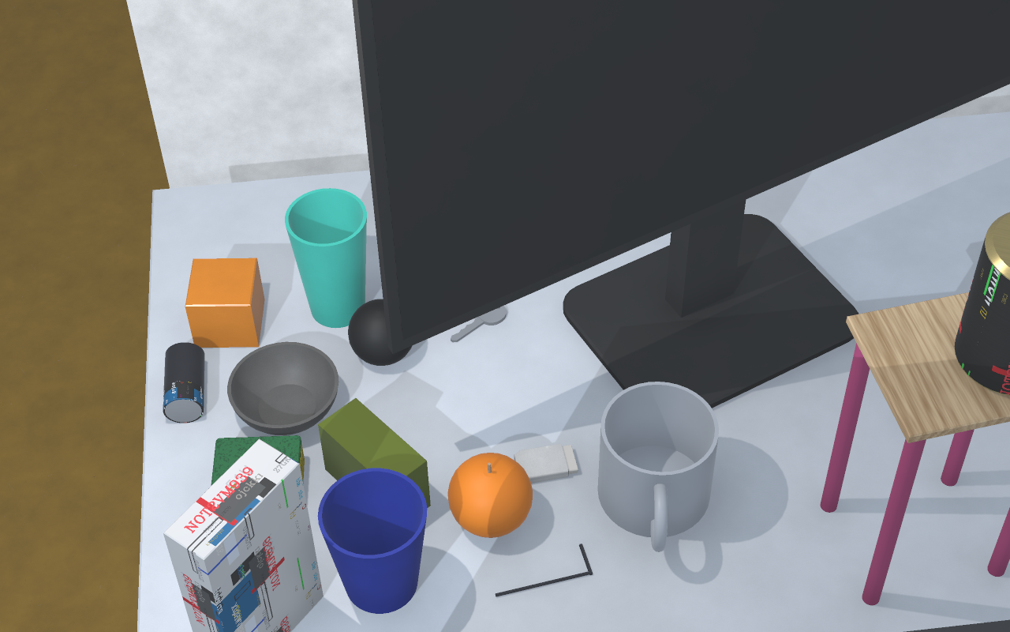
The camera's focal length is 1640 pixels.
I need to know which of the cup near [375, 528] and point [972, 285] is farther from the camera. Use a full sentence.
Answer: Of the cup near [375, 528] and point [972, 285], the more remote from the camera is the cup near [375, 528].
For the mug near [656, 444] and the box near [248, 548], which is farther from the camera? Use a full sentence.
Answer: Of the mug near [656, 444] and the box near [248, 548], the one with the larger depth is the mug.
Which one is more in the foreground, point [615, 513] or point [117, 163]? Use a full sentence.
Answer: Between point [615, 513] and point [117, 163], the lens is nearest to point [615, 513].
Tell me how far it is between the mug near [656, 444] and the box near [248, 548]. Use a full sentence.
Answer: The real-world distance between the mug near [656, 444] and the box near [248, 548] is approximately 37 centimetres.
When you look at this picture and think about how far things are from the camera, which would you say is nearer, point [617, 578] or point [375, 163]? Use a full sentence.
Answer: Looking at point [617, 578] and point [375, 163], the camera sits closer to point [375, 163].
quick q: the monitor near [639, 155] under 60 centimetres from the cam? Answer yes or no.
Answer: No.
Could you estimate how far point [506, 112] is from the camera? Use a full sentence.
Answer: The distance from the camera to point [506, 112] comes out to 112 centimetres.
